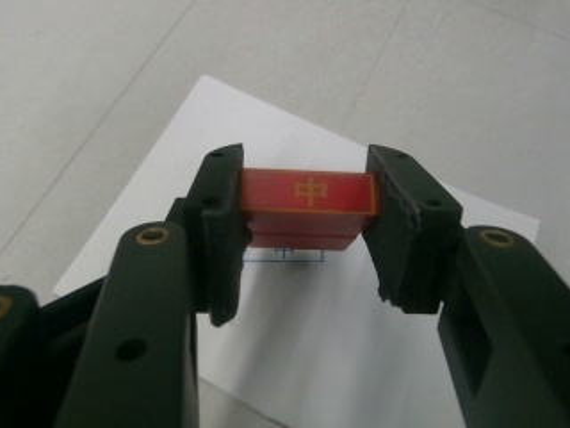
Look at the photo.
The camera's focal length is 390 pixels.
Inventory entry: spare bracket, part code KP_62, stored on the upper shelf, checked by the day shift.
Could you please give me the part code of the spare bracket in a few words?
KP_62

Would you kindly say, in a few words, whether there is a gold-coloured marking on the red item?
Yes, there is

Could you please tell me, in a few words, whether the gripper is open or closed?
Closed around an object

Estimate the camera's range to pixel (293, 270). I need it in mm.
142

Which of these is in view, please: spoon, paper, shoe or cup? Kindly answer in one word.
Paper

